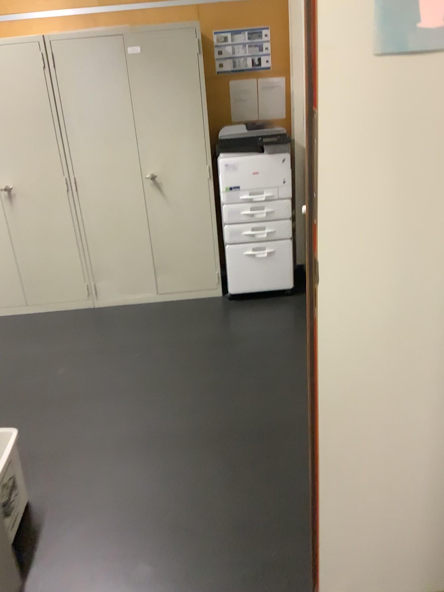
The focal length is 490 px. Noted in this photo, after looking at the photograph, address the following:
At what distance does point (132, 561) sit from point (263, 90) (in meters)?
3.30

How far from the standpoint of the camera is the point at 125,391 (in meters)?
2.63

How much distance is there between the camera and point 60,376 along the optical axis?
2.83 meters

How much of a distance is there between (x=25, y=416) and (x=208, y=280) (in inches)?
68.7

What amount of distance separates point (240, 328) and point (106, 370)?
2.99 ft

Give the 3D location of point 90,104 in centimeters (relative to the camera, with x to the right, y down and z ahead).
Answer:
(-88, -125, 331)

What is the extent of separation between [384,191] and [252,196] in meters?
2.48

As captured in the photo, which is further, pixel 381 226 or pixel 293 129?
pixel 293 129

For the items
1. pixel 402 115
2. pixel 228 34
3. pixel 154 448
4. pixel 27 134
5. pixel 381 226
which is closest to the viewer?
pixel 402 115

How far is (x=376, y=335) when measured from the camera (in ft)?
3.70

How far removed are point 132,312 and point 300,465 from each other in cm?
201

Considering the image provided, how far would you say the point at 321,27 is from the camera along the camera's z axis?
34.8 inches

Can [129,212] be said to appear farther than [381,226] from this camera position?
Yes

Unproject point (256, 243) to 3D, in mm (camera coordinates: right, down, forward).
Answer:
(261, -342, 3578)

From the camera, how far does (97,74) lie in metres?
3.24

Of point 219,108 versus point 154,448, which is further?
point 219,108

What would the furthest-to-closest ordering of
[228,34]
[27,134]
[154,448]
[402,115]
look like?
[228,34] → [27,134] → [154,448] → [402,115]

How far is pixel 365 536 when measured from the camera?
1345 mm

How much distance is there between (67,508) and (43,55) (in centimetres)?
278

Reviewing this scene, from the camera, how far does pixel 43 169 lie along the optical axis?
136 inches

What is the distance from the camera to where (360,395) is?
3.88ft

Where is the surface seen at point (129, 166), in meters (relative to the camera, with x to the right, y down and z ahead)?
(-0.65, -0.87, 3.46)

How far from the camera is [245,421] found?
7.55ft
